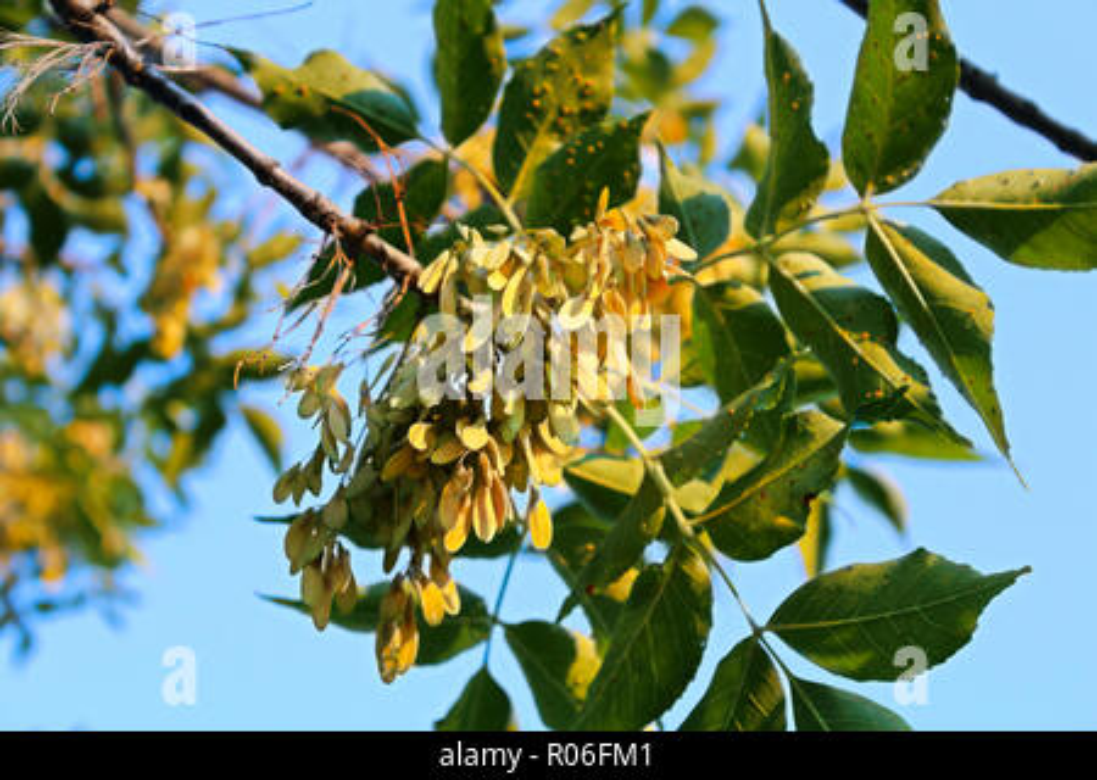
**Could you work out the distance between the green leaflet @ (886,613) and the leaf stem @ (678,510)? (Unit: m) Use a full sentence.**
The 3D distance between the green leaflet @ (886,613) and the leaf stem @ (678,510) comes to 0.062 m.

**Between point (866,318) and point (539,352), how far is it? (Unit: m) Use a full sentence.**
The 3D distance between point (539,352) and point (866,318) comes to 0.112 m.

**Depth to the leaf stem @ (678,510), please. (Unit: m) Use a full sentence.**
The leaf stem @ (678,510) appears at a camera distance of 0.471 m.

**Length of the straight line joining point (742,364) and point (344,103)? (Unit: m) Use a full sentence.**
The Euclidean distance from point (742,364) to point (344,103) measures 0.146 m.

